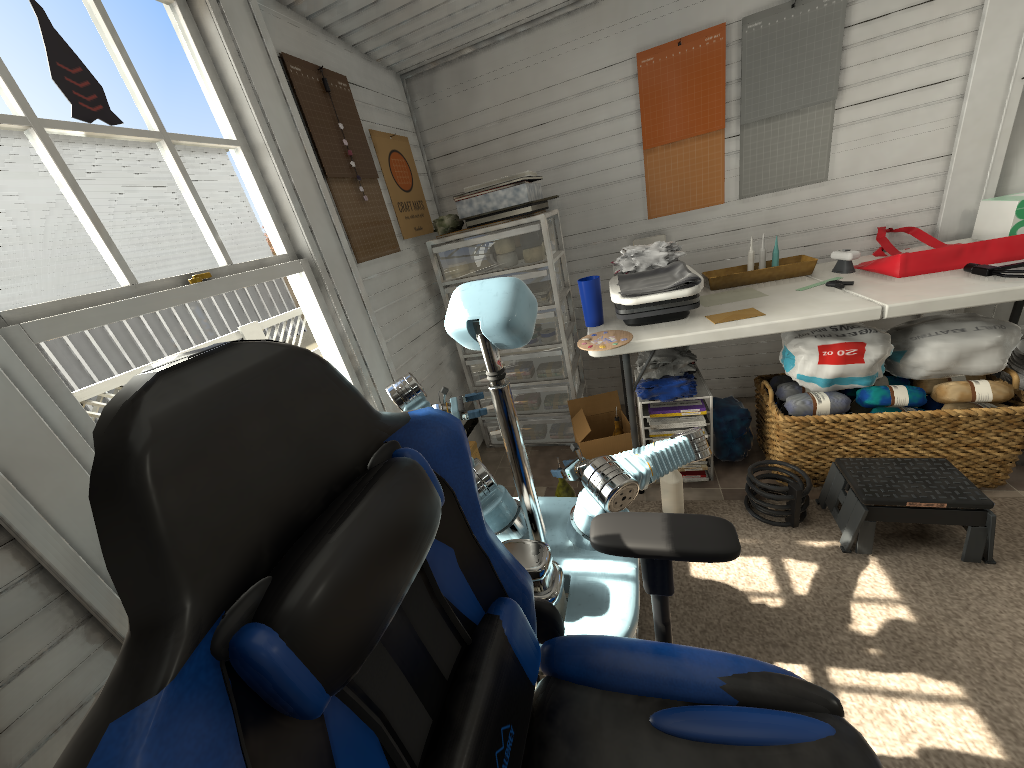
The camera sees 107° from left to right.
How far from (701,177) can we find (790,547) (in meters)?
1.62

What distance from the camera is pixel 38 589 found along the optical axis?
680 mm

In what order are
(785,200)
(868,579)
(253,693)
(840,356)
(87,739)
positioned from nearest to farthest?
1. (87,739)
2. (253,693)
3. (868,579)
4. (840,356)
5. (785,200)

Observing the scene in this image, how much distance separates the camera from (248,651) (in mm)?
300

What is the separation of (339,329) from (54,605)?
3.161ft

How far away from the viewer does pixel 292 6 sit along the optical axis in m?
1.30

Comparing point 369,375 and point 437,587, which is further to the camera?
point 369,375

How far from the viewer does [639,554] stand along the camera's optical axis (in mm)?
660

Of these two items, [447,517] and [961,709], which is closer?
[447,517]

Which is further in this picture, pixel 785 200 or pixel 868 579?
pixel 785 200

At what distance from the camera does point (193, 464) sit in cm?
32.6

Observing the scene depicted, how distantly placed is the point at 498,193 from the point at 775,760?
1835 mm

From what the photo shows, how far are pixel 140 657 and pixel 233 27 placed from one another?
1.55m

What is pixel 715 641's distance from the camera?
1.12 m

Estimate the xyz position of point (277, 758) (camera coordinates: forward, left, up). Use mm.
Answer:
(324, 199, -318)

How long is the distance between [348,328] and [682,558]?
130.1 centimetres

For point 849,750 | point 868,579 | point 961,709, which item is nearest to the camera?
point 849,750

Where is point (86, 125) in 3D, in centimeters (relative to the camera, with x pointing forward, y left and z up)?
(83.1, 92.7, 56.3)

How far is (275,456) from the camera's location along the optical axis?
0.39 meters

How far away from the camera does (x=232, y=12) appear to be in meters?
1.09

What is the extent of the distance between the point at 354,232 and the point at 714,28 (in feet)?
5.53

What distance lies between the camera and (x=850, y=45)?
4.898 feet

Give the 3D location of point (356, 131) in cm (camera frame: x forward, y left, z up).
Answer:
(155.9, 63.6, 103.2)
